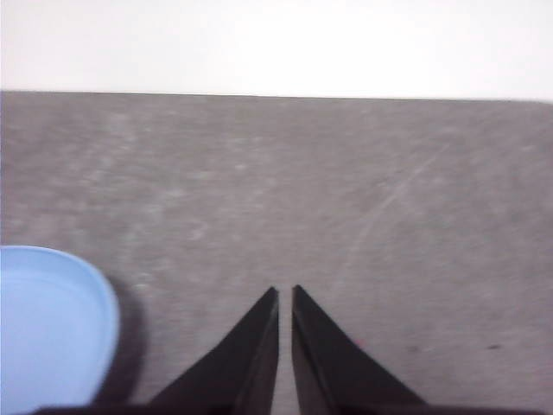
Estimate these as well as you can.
1. how far from the blue plate located at (48,323) are the gripper tips right now
Use cm. Tell me briefly.
Around 21.2 cm, I'd say.
